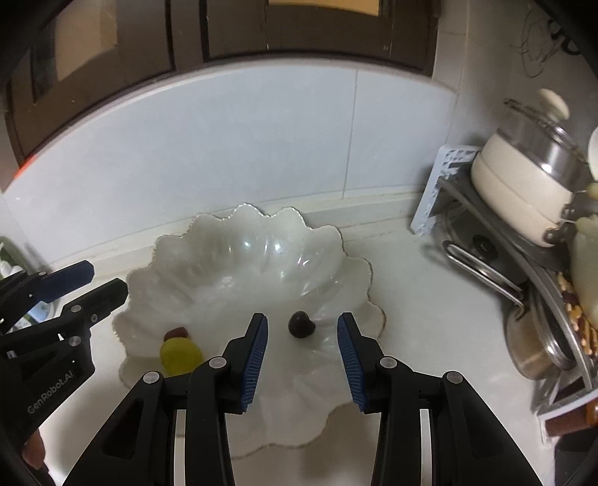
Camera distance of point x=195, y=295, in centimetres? approximately 27.6 centimetres
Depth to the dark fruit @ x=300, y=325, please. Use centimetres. approximately 23.7 centimetres
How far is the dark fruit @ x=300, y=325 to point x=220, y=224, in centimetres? approximately 16.8 centimetres
